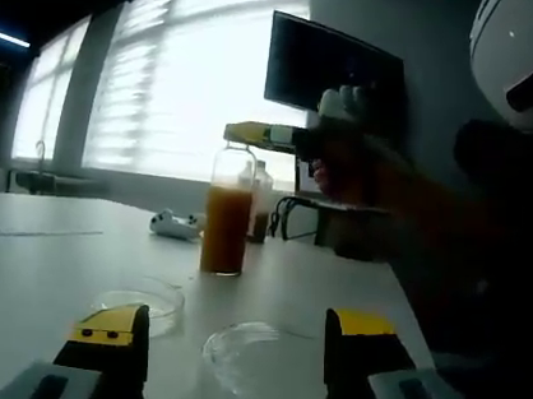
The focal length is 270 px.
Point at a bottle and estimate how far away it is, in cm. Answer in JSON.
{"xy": [232, 186], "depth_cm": 39.6}
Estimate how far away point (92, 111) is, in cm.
206.0
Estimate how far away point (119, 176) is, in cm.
180.4
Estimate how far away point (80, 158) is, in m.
2.07
